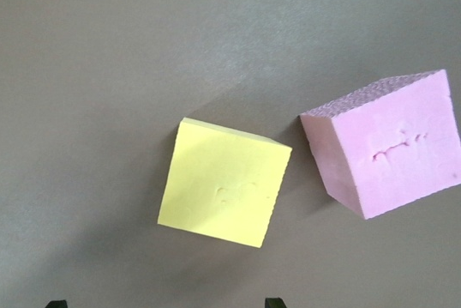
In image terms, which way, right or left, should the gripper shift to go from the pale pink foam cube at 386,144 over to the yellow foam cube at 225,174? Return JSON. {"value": "left"}
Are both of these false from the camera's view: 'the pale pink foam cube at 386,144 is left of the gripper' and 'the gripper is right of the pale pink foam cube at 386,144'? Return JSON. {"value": "yes"}
